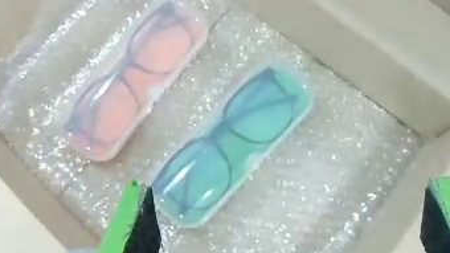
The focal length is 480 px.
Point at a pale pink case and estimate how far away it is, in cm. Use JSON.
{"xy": [136, 77], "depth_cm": 43.3}
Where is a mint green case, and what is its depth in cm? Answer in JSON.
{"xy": [230, 142], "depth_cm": 38.1}
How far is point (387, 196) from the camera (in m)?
0.400
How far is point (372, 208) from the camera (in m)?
0.397
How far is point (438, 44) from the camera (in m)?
0.363
